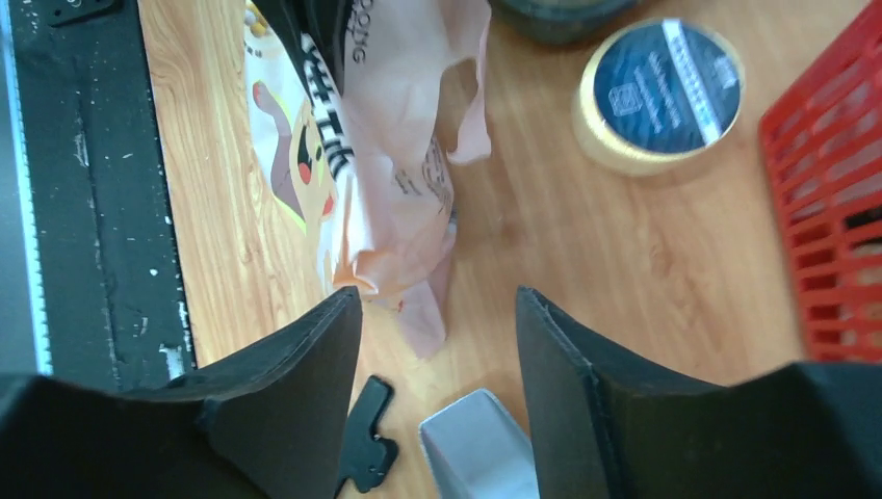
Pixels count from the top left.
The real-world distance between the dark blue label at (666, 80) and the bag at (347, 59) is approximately 21.5 cm.
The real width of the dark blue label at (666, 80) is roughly 9.3 cm.
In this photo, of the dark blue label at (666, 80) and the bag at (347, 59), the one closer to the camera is the bag.
